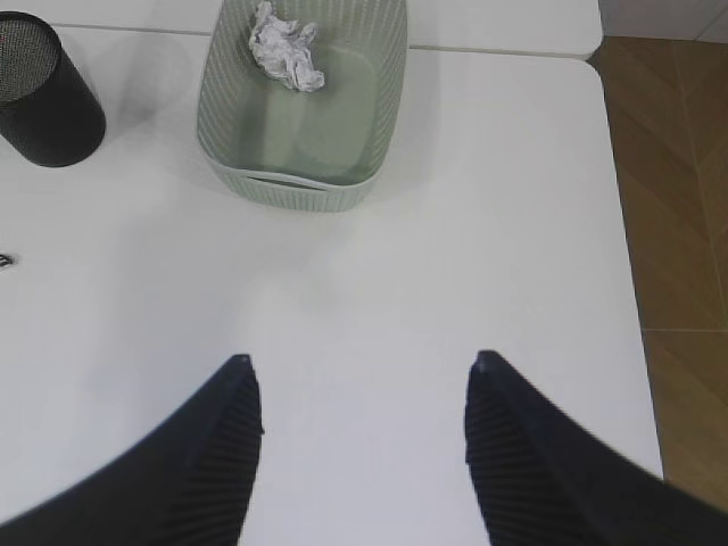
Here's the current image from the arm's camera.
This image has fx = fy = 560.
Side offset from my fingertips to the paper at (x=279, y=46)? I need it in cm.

6.3 cm left

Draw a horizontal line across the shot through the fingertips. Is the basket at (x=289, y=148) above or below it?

above

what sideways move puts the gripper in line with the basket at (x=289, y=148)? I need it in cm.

5.9 cm left

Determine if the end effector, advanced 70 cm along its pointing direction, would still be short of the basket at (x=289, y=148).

nope

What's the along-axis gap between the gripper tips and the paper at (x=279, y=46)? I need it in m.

0.422 m

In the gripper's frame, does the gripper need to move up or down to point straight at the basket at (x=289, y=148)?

down

